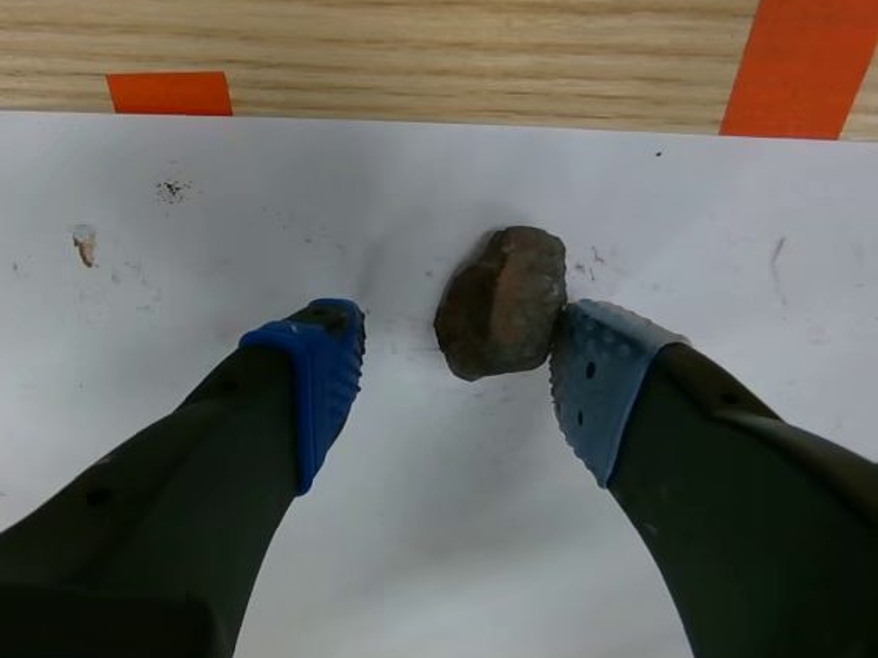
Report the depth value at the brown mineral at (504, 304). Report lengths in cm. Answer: 11.0 cm.
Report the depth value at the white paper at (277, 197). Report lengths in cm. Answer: 10.9 cm.
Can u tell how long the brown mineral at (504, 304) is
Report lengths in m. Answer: 0.032 m.
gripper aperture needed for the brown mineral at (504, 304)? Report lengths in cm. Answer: 2.2 cm.
